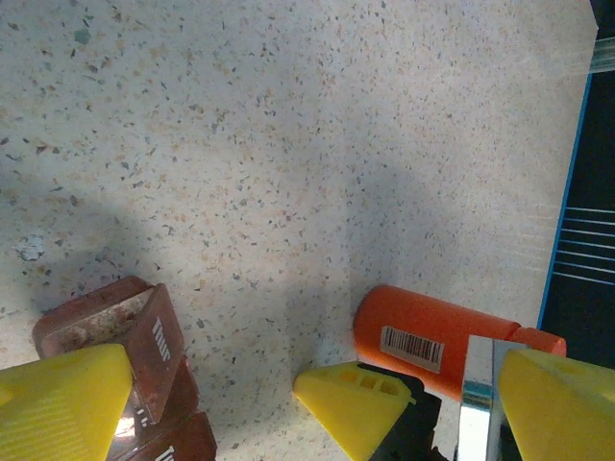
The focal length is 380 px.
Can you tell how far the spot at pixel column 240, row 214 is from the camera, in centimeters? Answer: ~17.5 cm
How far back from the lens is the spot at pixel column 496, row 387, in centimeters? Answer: ~11.7 cm
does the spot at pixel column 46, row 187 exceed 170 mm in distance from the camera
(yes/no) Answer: No
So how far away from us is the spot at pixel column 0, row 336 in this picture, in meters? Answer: ~0.119 m
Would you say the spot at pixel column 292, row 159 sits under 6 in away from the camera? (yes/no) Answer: No
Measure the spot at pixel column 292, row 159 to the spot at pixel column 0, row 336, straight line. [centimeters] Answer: ~13.6 cm
